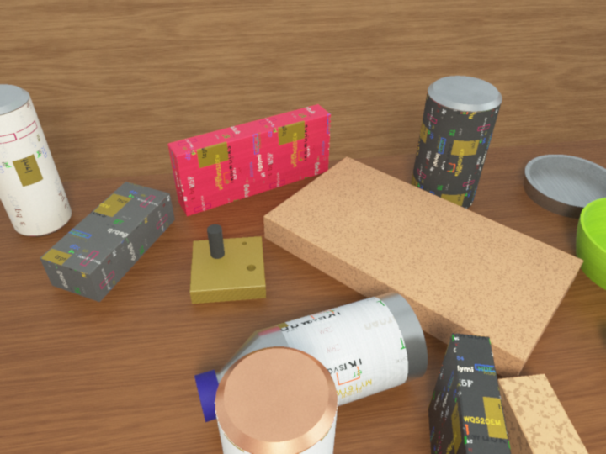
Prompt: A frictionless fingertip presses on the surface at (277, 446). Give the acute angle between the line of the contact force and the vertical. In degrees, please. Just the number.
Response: 43

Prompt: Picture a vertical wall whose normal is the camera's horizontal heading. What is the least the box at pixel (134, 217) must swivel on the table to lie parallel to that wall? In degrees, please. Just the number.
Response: 68

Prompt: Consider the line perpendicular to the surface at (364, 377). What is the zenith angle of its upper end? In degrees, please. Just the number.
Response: 67

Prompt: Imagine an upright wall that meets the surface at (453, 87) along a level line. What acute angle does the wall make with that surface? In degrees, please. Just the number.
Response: 90

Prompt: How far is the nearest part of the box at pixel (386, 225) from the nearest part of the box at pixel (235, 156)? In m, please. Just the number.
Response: 0.02

